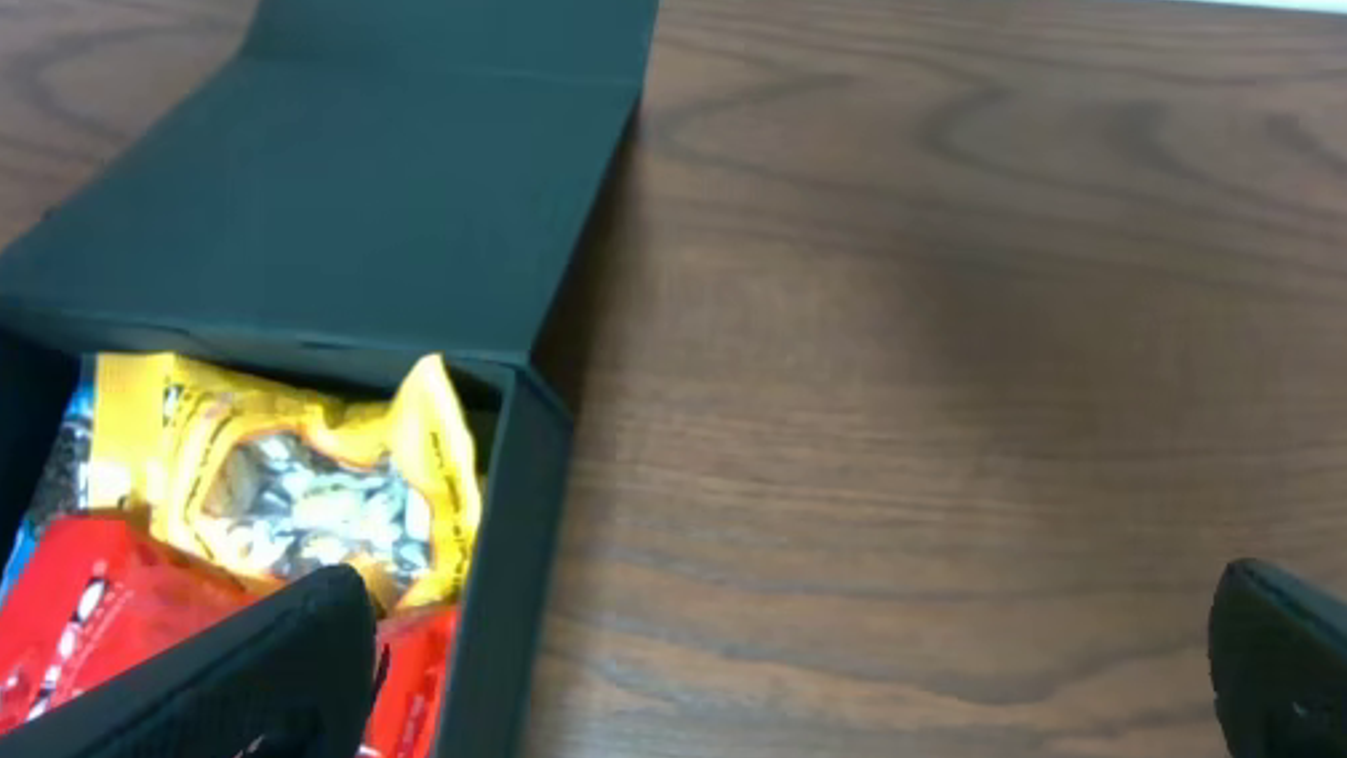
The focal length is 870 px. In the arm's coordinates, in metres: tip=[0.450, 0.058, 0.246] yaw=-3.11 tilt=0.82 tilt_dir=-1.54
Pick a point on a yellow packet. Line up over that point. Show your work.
Yellow packet: pixel (281, 479)
Going straight down, the gripper lands at: (783, 663)
Gap right in the image ≈ -0.171 m
Gap up in the image ≈ 0.056 m
Image right, in the arm's axes = (cos(yaw), sin(yaw)) = (cos(-3.11), sin(-3.11)) = (-1.000, -0.032)
Image up, in the arm's axes = (-sin(yaw), cos(yaw)) = (0.032, -1.000)
Move = gap right × image right + gap up × image up = -0.171 × (-1.000, -0.032) + 0.056 × (0.032, -1.000) = (0.173, -0.051) m
Goal = tip + move = (0.450, 0.058) + (0.173, -0.051) = (0.623, 0.007) m
Distance to move = √(0.173² + (-0.051)²) = 0.180 m
Already lined up (within 0.02 m)? 0.180 ≥ 0.02, so no
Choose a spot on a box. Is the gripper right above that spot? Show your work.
Box: pixel (326, 233)
Going straight down, the gripper lands at: (783, 663)
Gap right in the image ≈ -0.172 m
Gap up in the image ≈ 0.148 m
Image right, in the arm's axes = (cos(yaw), sin(yaw)) = (cos(-3.11), sin(-3.11)) = (-1.000, -0.032)
Image up, in the arm's axes = (-sin(yaw), cos(yaw)) = (0.032, -1.000)
Move = gap right × image right + gap up × image up = -0.172 × (-1.000, -0.032) + 0.148 × (0.032, -1.000) = (0.177, -0.142) m
Goal = tip + move = (0.450, 0.058) + (0.177, -0.142) = (0.627, -0.084) m
Distance to move = √(0.177² + (-0.142)²) = 0.227 m
Lined up (within 0.02 m)? 0.227 ≥ 0.02, so no
